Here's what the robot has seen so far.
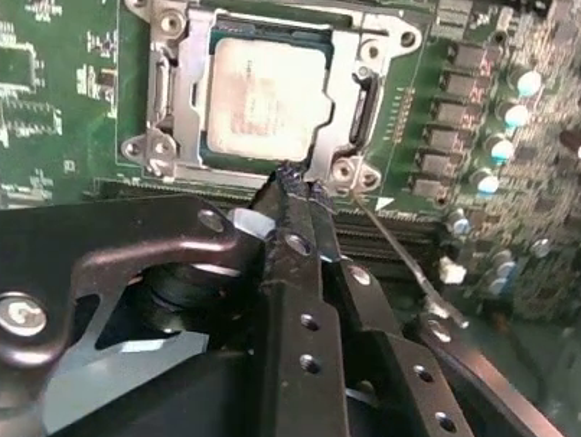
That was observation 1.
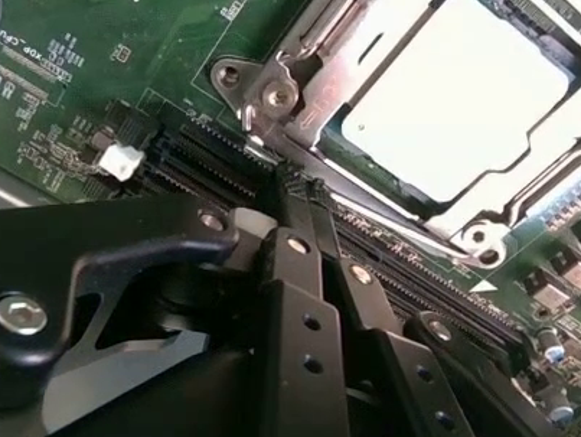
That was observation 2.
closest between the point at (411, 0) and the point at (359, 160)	The point at (411, 0).
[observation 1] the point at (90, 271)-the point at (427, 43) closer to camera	The point at (90, 271).
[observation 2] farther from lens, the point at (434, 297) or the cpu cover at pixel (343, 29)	The point at (434, 297).
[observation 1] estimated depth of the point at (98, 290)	8.8 centimetres.
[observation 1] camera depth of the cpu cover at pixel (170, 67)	20.0 centimetres.
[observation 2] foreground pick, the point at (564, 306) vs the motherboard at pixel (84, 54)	The motherboard at pixel (84, 54).
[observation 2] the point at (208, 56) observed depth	14.4 centimetres.
